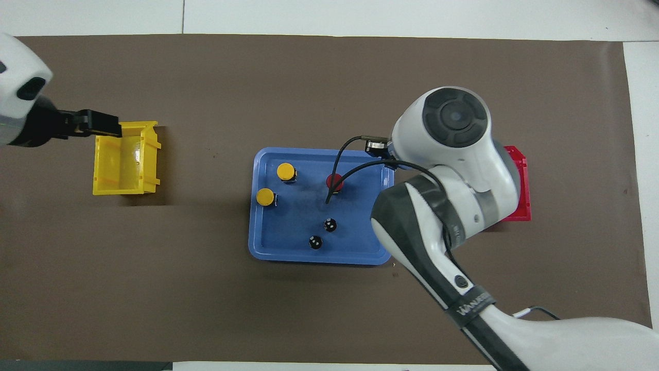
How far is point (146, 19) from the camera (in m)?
0.911
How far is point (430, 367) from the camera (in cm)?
81.2
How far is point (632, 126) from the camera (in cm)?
87.5
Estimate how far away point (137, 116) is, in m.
0.877
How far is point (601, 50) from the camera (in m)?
0.888
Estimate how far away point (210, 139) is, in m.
0.875
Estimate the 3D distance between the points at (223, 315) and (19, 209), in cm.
55.7
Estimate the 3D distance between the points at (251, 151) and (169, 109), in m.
0.230
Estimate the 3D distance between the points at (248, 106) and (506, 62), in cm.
65.9
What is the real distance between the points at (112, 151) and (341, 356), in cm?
72.1
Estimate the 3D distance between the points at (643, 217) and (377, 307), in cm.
67.7
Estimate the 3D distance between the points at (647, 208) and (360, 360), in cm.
77.7
